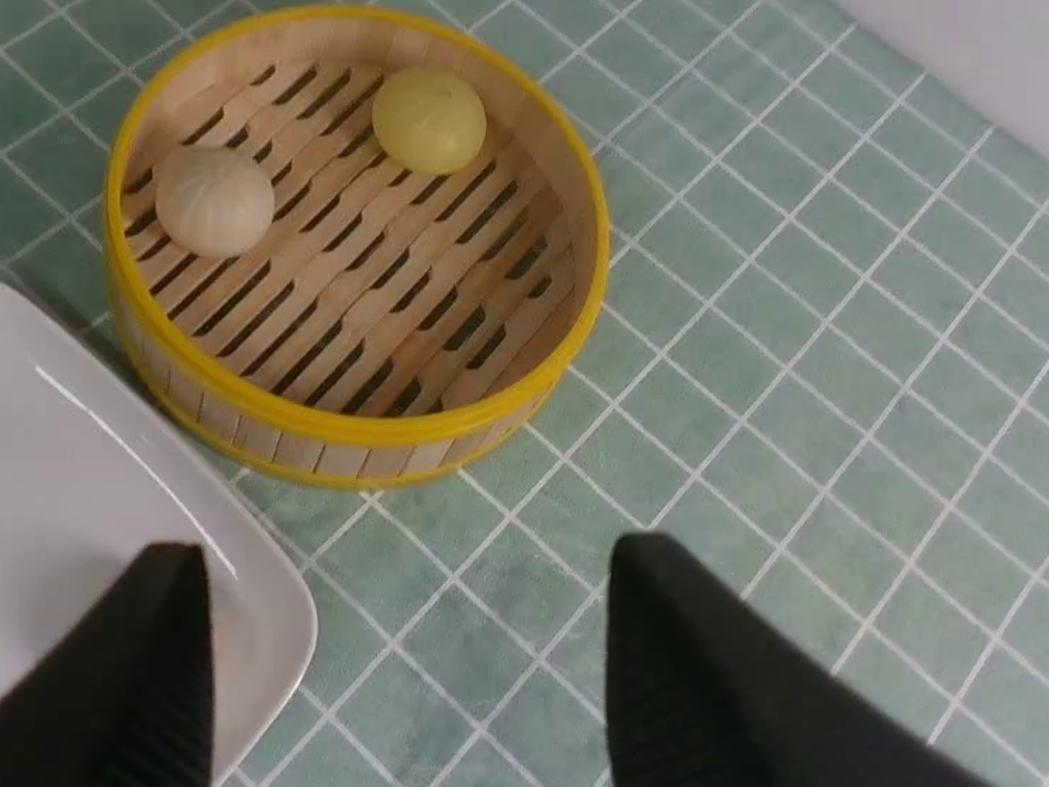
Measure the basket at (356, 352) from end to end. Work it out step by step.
True size ~ 21.9 cm
Edges: (106, 247), (606, 247)
Size in pixels = 606 - 106 = 500 px
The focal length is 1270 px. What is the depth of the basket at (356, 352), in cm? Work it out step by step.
Depth = focal length * true size / size in pixels = 1270 * 21.9 / 500 = 55.6 cm
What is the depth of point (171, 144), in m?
0.60
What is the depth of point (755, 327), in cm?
63.8
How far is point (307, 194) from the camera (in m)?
0.60
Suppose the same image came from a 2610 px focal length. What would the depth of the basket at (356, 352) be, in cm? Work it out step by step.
Depth = focal length * true size / size in pixels = 2610 * 21.9 / 500 = 114.3 cm
